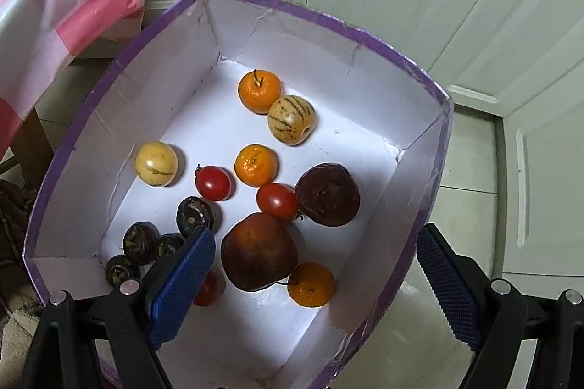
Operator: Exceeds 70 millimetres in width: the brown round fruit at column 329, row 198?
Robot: No
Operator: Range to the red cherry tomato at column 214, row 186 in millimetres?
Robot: 246 millimetres
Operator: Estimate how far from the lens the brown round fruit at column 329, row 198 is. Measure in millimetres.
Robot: 215 millimetres
